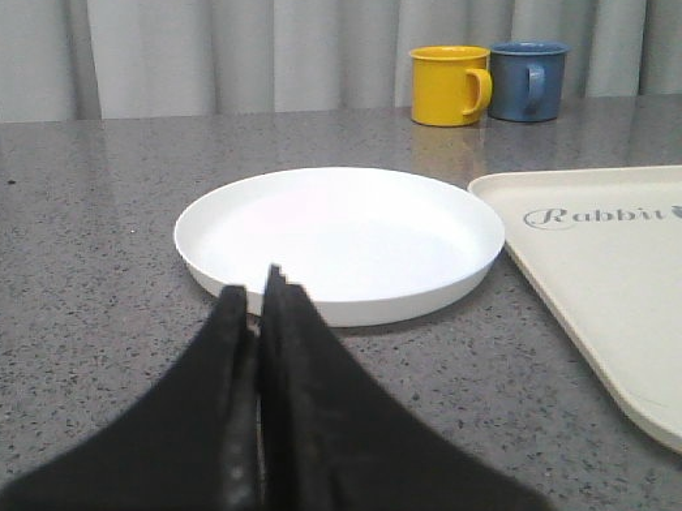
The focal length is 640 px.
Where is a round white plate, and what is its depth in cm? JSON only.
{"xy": [339, 243], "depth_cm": 38.9}
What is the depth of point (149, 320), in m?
0.316
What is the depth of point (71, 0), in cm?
69.5
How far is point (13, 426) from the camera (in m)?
0.247
